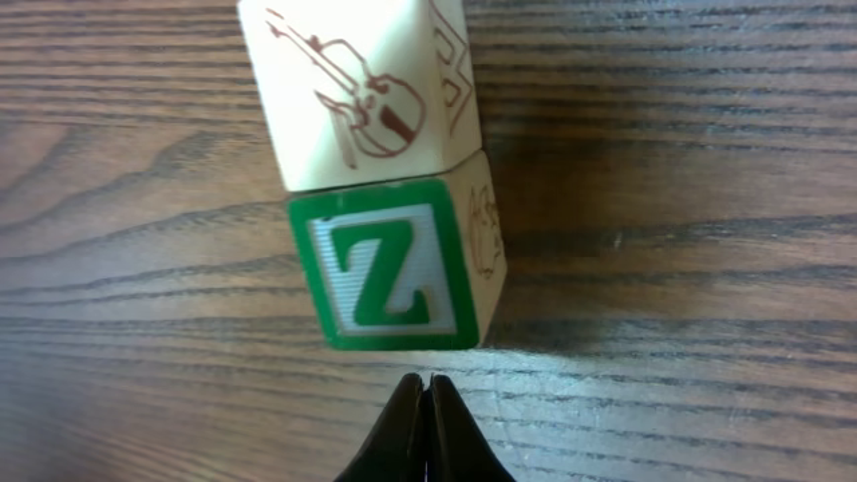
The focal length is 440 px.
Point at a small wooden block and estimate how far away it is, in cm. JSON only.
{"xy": [399, 241], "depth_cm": 7.0}
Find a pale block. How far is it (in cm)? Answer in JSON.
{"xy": [364, 67], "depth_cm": 6.4}
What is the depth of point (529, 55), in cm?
8.4
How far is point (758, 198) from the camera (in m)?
0.080
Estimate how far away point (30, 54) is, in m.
0.120
